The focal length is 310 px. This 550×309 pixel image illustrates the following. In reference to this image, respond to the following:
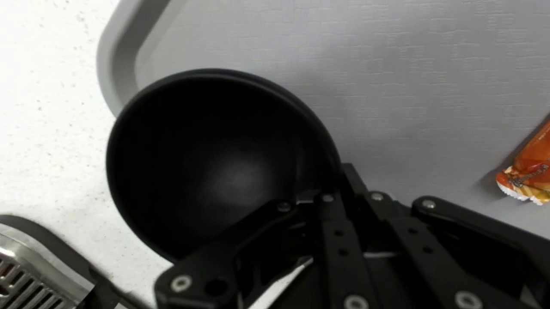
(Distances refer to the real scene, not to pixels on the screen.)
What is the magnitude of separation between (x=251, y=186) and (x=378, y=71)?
0.115m

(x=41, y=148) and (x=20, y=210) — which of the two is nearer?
(x=41, y=148)

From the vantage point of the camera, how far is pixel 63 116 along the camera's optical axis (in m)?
0.261

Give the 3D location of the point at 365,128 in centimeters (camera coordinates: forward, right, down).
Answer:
(23.2, 6.5, -1.6)

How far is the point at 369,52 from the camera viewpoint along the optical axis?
8.13 inches

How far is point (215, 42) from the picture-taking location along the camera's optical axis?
0.216 metres

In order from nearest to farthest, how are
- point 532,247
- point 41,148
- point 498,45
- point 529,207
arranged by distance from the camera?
point 532,247 < point 498,45 < point 529,207 < point 41,148

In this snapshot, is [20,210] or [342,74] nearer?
[342,74]

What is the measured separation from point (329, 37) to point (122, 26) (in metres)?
0.134

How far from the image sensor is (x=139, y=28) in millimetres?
210

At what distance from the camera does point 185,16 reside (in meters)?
0.210

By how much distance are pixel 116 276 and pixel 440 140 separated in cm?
35.6

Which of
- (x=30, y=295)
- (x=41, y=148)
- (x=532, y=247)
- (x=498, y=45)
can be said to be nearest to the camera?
(x=532, y=247)

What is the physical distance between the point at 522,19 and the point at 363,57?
0.093 metres

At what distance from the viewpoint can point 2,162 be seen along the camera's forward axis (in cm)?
29.3

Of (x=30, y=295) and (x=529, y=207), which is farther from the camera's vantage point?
(x=30, y=295)

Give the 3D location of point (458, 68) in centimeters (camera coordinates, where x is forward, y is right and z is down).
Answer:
(20.5, 11.8, -5.4)

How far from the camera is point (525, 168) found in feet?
0.702

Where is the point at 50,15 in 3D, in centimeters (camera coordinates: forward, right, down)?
(22.3, -16.2, -9.6)

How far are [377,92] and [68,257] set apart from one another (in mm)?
342

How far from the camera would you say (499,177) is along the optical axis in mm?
226

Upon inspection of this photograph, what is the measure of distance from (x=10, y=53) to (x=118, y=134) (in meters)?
0.162

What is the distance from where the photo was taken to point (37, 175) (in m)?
0.295
